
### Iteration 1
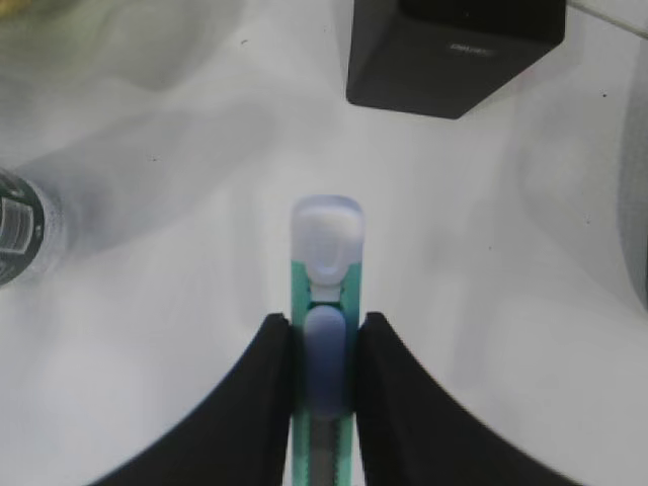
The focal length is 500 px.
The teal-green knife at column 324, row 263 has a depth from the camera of 4.0 in.
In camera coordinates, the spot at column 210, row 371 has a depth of 10.7 in.

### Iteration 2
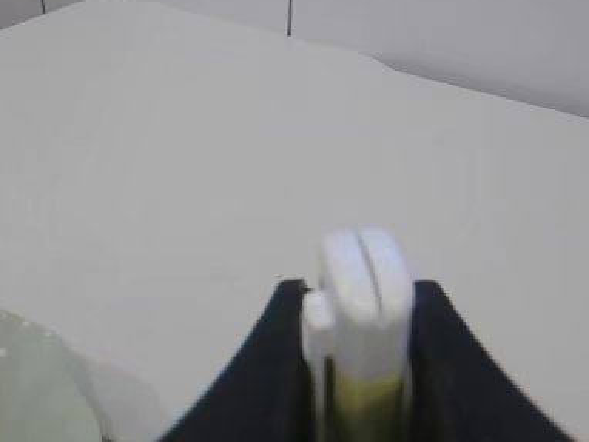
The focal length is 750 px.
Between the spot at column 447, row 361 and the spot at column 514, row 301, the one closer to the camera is the spot at column 447, row 361.
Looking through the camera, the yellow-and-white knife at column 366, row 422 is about 4.0 in away.
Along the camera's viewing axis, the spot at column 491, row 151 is 28.5 in out.
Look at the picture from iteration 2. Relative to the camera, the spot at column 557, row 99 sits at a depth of 32.3 in.

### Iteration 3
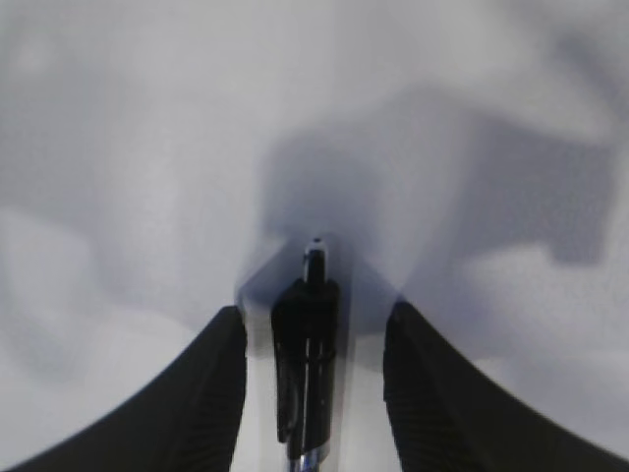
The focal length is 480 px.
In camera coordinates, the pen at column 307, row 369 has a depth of 4.6 in.
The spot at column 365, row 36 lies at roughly 3.8 in from the camera.
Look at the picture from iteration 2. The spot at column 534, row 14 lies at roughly 31.0 in from the camera.
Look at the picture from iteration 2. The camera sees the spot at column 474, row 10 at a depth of 32.3 in.
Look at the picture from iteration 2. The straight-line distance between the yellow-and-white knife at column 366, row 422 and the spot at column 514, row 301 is 18.4 in.
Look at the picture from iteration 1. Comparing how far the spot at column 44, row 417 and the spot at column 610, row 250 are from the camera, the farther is the spot at column 610, row 250.
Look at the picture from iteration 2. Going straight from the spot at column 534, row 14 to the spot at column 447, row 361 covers 30.5 in.
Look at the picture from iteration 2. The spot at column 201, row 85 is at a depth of 32.7 in.
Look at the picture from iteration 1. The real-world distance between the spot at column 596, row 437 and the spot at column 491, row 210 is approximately 5.9 in.
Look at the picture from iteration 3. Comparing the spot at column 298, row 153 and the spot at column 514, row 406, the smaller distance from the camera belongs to the spot at column 514, row 406.
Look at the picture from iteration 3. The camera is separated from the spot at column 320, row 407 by 4.8 in.
